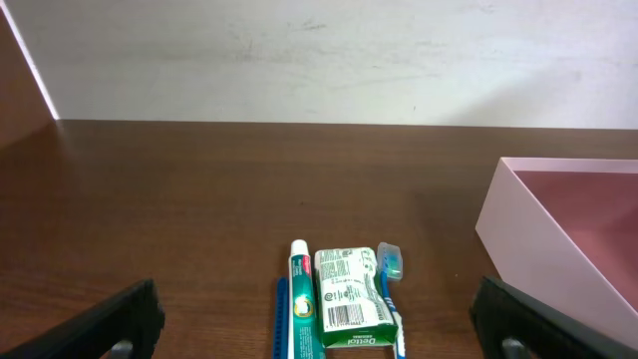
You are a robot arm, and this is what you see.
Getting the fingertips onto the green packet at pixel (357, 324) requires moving 1.1 inches to the right, 4.9 inches down and 3.7 inches forward.
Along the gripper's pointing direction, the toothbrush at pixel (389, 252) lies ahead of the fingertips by 7.3 inches.
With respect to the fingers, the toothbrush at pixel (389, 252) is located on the right.
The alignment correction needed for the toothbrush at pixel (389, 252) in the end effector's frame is 2.7 inches to the right and 5.2 inches down.
